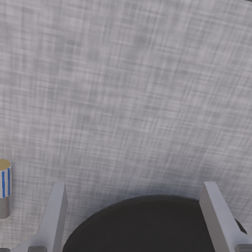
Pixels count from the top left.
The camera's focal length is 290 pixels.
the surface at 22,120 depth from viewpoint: 7.6 inches
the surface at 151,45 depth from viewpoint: 6.7 inches
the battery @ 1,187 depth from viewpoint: 8.1 inches
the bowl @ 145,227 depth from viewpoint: 9.8 inches
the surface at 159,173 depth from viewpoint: 8.8 inches
